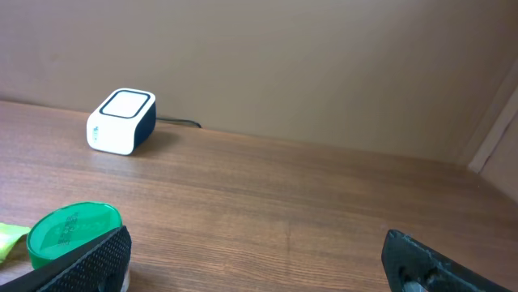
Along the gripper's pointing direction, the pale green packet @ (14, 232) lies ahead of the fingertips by 13.6 centimeters.
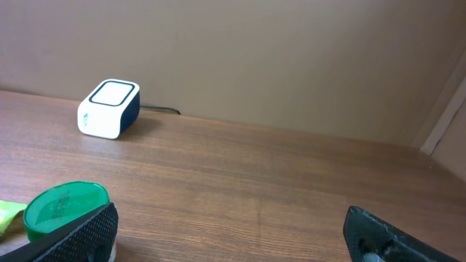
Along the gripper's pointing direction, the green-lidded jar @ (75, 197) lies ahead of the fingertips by 10.2 centimeters.
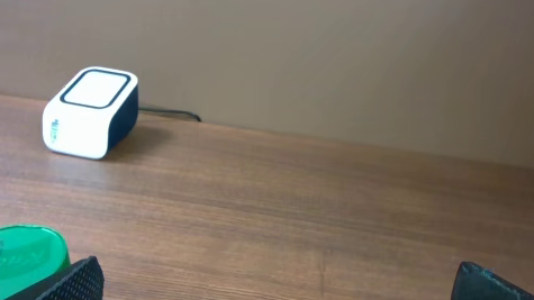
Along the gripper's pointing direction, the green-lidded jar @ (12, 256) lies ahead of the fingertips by 9.4 centimeters.
